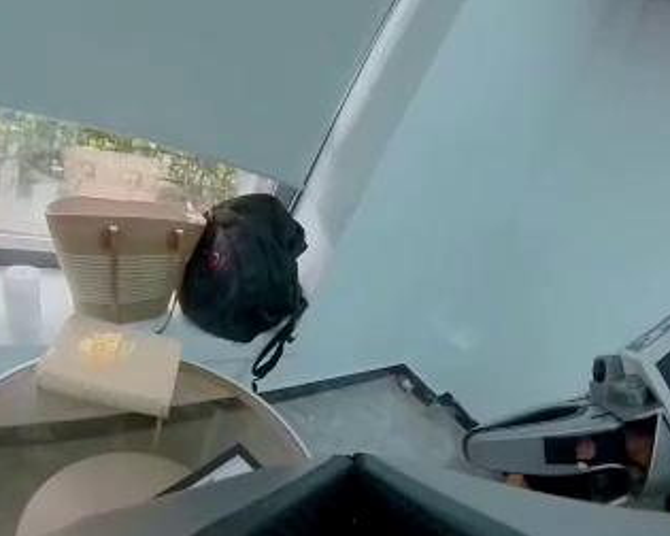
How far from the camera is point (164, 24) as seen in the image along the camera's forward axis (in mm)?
593

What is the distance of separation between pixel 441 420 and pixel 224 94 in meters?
1.844

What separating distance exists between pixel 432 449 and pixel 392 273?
94.8cm

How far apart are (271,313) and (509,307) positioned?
140.2 centimetres

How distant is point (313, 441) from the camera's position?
1183 mm

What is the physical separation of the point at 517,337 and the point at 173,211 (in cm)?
172.1

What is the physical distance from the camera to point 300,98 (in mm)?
891

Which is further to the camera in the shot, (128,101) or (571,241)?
(571,241)

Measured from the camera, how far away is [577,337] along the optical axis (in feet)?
4.612

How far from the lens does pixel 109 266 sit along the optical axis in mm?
636

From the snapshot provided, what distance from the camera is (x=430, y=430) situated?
1.564 meters

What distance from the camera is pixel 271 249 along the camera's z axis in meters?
0.726

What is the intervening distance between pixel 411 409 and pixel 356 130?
1.456 m

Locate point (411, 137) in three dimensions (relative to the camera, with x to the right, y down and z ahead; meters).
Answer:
(0.219, -0.385, 0.905)

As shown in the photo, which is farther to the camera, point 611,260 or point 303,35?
point 611,260

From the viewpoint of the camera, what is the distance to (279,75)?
2.680 ft

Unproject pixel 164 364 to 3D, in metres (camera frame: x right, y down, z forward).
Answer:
(-0.317, 0.174, 0.548)

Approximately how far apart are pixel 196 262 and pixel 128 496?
570mm

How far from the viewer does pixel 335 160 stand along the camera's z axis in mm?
1006

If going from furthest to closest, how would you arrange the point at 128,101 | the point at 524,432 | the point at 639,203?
the point at 639,203 → the point at 128,101 → the point at 524,432

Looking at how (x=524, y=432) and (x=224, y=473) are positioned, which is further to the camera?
(x=224, y=473)

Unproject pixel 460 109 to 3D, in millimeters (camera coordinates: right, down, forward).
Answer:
(398, -521, 963)

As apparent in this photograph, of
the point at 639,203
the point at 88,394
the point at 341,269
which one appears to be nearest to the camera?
the point at 88,394
